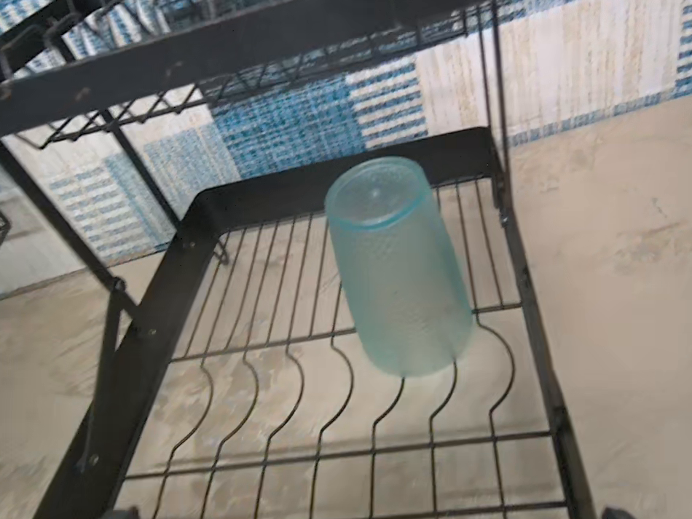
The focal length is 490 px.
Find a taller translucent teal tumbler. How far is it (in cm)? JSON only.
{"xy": [392, 244], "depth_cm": 26.3}
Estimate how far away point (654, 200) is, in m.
0.403
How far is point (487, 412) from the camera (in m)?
0.308
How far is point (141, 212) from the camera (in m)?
0.567
